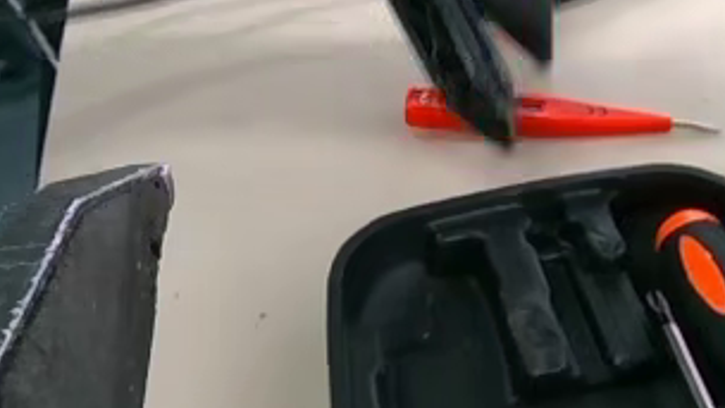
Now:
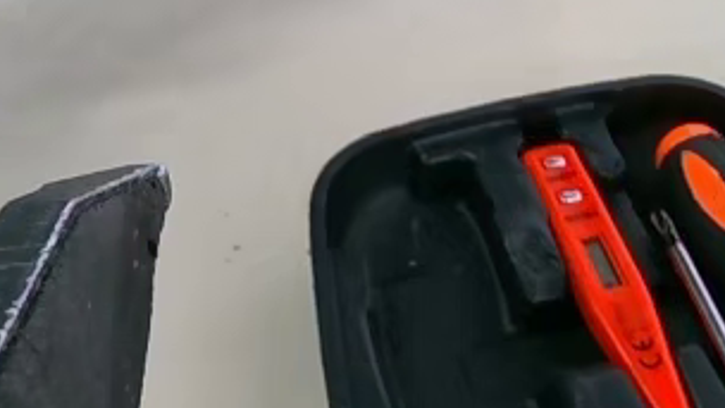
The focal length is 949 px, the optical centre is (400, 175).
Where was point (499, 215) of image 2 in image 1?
[504, 293]
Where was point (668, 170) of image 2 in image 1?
[666, 253]
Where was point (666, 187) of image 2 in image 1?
[663, 269]
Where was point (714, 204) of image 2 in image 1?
[707, 286]
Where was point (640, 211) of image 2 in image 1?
[638, 290]
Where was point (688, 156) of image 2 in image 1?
[685, 240]
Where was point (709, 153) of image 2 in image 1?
[705, 238]
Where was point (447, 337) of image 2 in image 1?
[452, 405]
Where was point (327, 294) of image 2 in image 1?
[340, 361]
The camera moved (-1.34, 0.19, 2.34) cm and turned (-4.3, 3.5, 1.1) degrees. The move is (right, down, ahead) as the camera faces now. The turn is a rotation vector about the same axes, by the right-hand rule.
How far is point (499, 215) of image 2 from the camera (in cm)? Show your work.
Same point in image 1: (504, 293)
Lens distortion: small
Without the rotation = (504, 293) rotated by (4.3, -3.5, -1.1) degrees = (447, 219)
Disparity in x = 447 - 499 = -52 px
Pixels from centre = 447 - 400 = 47 px
Depth = (focal length * move right - pixels from centre * move ahead) / disparity = (949 * (-1.34) - 47 * 2.34) / (-52) = (-1271.66 - 109.98) / (-52) = -1381.64 / (-52) = 26.6 cm
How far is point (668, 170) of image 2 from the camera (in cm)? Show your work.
Same point in image 1: (666, 253)
Lens distortion: small
Without the rotation = (666, 253) rotated by (4.3, -3.5, -1.1) degrees = (604, 176)
Disparity in x = 604 - 668 = -64 px
Pixels from centre = 604 - 400 = 204 px
Depth = (focal length * move right - pixels from centre * move ahead) / disparity = (949 * (-1.34) - 204 * 2.34) / (-64) = (-1271.66 - 477.36) / (-64) = -1749.02 / (-64) = 27.3 cm
